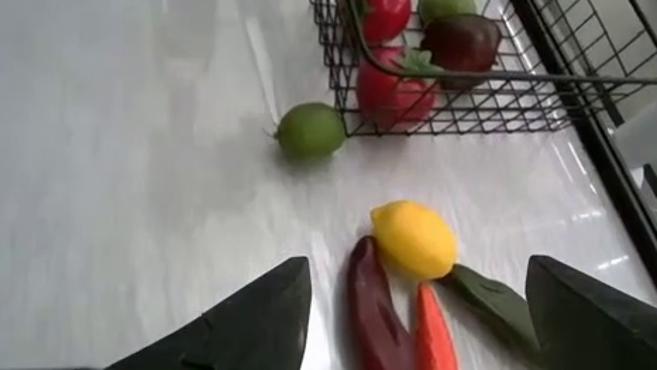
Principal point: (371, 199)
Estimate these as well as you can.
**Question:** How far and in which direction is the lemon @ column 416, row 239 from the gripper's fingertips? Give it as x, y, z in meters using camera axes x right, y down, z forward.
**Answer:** 0.018, 0.009, 0.221

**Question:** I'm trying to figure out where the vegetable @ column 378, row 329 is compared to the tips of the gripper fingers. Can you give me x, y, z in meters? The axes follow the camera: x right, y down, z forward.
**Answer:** -0.010, 0.067, 0.196

